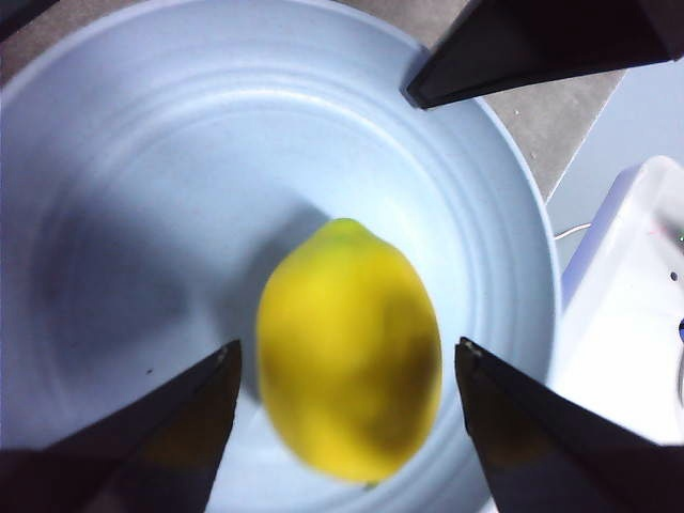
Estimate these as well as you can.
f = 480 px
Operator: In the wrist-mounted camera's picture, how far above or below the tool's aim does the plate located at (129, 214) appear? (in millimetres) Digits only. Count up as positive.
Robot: 21
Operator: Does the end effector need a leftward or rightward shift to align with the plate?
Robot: left
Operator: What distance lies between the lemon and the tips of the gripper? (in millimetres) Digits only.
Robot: 3
